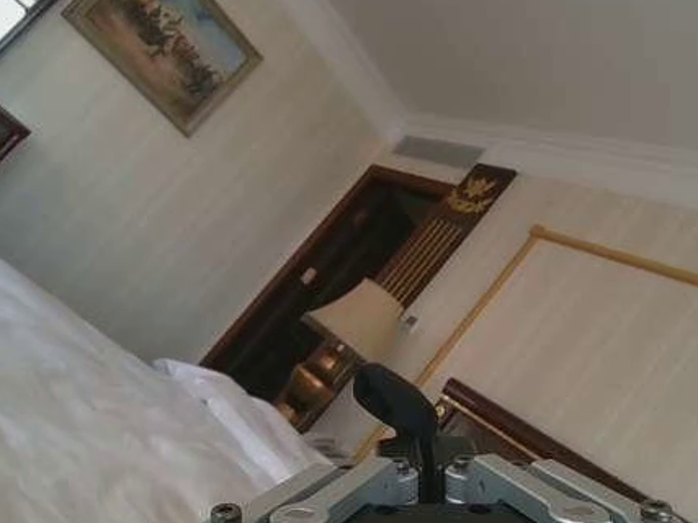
Question: Looking at this photo, would you say the spot at pixel (8, 66) is nearer to the camera than the spot at pixel (327, 116)?
A. No B. Yes
Answer: B

Question: Work out which of the spot at pixel (530, 293) and the spot at pixel (602, 355) is closer to the camera.
A. the spot at pixel (602, 355) B. the spot at pixel (530, 293)
Answer: A

Question: How far is the spot at pixel (602, 355) away from the spot at pixel (327, 116)?
A. 1.4 meters B. 2.3 meters C. 0.8 meters
Answer: B

Question: depth from camera for the spot at pixel (505, 8)
A. 1.9 meters B. 2.7 meters
Answer: B

Question: How much distance separates the camera from the spot at pixel (631, 143)?
A. 2.8 meters B. 5.7 meters C. 4.0 meters
Answer: A

Question: What's the z-distance of the spot at pixel (422, 277) from the camera?
A. 29.1 meters B. 3.1 meters C. 6.6 meters D. 13.8 meters
Answer: B

Question: Based on this photo, what's the distance between the spot at pixel (422, 277) and the spot at pixel (631, 143)?
A. 1.1 meters B. 0.6 meters C. 2.2 meters D. 4.4 meters
Answer: A

